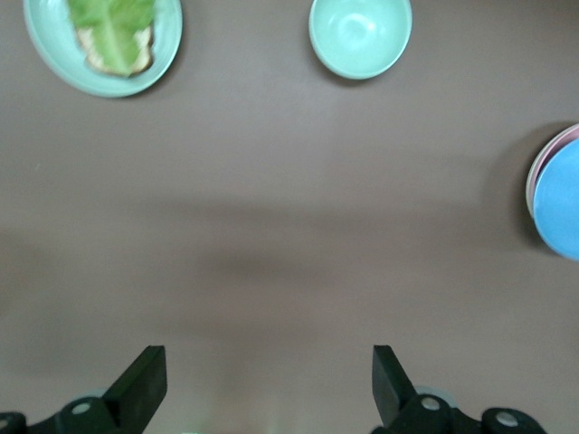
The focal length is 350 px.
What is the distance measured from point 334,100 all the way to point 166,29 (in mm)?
260

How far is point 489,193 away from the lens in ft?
1.89

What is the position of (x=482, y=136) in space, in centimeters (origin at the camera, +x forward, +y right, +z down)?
(55.3, 30.2, -13.3)

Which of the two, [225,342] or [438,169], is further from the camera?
[225,342]

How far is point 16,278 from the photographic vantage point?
57.1cm

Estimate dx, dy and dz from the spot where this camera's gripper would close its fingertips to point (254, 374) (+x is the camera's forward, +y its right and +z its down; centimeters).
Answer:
(47.0, -5.8, 21.7)

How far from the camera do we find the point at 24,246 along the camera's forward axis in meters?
0.56

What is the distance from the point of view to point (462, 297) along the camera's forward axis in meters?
0.62

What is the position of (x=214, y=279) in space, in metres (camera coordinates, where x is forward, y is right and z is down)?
(0.588, -0.130, 0.099)

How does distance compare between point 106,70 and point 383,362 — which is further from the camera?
point 106,70

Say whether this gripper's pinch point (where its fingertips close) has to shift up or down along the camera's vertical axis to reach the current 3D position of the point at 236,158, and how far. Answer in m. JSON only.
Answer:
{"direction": "up", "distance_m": 0.159}

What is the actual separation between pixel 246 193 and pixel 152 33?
0.864 ft

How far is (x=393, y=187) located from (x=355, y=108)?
0.458 ft

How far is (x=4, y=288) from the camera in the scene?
22.60 inches

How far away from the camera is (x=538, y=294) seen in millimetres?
624

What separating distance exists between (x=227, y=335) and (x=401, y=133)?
0.45 meters

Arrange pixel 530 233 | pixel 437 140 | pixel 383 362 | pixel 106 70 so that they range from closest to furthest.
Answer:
pixel 383 362 → pixel 106 70 → pixel 437 140 → pixel 530 233

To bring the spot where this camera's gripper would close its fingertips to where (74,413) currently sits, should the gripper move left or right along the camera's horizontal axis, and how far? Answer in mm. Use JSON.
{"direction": "left", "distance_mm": 53}

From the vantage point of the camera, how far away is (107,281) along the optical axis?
58.0 cm

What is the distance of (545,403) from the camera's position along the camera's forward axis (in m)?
0.68

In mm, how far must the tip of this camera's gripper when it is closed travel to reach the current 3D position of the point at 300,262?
423

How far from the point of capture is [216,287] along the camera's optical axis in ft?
1.94

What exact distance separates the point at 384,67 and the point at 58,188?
1.719 feet

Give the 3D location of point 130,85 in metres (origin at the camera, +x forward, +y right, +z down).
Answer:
(0.503, -0.233, -0.196)

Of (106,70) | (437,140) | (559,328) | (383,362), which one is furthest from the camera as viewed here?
(559,328)

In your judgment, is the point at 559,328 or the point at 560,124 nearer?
the point at 560,124

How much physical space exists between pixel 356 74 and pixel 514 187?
32.4 centimetres
